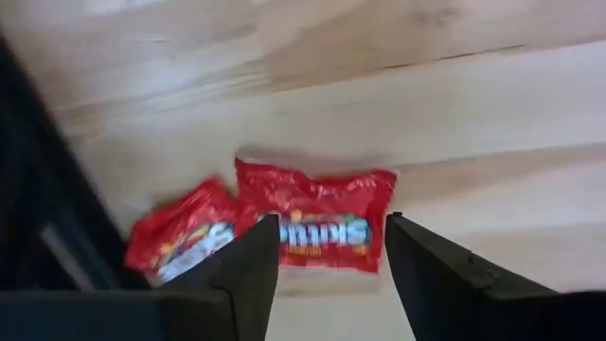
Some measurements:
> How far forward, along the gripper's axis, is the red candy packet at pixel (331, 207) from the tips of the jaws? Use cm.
Projected onto the approach axis, the distance from the fingertips to the red candy packet at pixel (331, 207) comes to 4.1 cm.
